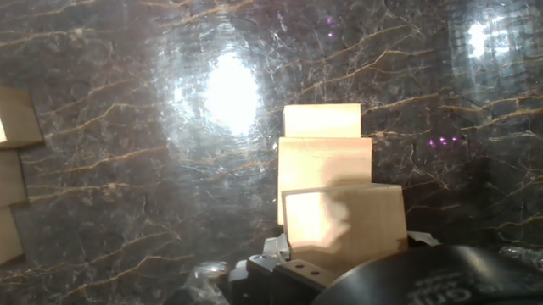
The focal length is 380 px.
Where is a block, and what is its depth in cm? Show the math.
Pixel: (321, 162)
Opposite edges: (278, 180), (370, 181)
Size in pixels = √((370 - 278)² + (181 - 180)²) = 92 px
Actual size ≈ 5.8 cm
Distance from the camera = focal length · actual size / size in pixels = 380 · 5.8 / 92 = 24.0 cm
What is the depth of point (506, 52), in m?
0.357
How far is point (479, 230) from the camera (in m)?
0.365
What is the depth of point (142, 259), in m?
0.368
